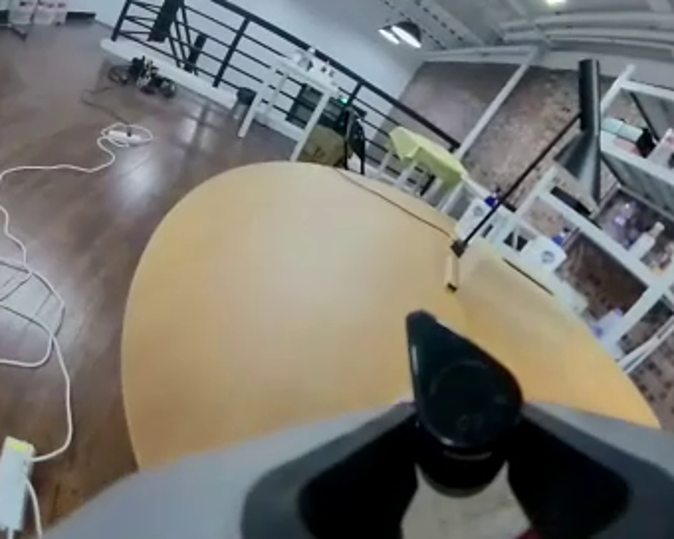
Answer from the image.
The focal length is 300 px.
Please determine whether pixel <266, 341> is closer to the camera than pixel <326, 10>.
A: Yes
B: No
A
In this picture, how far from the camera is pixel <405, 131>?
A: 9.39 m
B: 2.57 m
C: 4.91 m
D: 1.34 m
B
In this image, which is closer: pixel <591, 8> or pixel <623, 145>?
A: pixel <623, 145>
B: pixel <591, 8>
A
